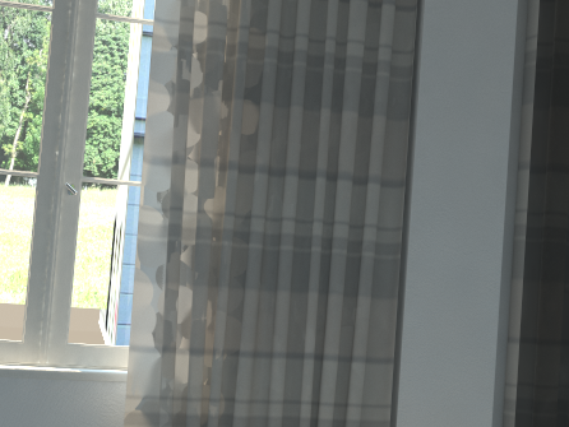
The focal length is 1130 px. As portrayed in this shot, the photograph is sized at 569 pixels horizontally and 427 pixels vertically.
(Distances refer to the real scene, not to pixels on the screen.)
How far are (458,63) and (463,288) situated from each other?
86cm

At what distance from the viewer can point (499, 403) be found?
4.34 meters

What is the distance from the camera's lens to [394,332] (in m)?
4.16

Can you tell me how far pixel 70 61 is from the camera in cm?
423

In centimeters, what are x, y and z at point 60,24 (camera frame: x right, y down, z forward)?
(-80, -68, 425)

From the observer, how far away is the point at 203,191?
409 cm

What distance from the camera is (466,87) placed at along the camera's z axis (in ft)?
14.0

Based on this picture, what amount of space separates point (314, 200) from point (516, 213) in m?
0.80

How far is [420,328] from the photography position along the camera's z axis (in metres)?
4.18

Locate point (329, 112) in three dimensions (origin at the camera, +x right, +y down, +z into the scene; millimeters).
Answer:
(169, -372, 4191)

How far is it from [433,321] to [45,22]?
179cm

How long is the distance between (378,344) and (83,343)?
1.07m

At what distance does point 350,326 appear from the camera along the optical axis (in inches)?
165

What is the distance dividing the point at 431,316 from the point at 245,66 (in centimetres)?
115

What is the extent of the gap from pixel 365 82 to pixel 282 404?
124 cm

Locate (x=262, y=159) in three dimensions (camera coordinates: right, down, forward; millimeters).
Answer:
(-77, -194, 4140)

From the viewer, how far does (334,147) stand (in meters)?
4.23

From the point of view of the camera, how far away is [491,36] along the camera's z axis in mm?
4292
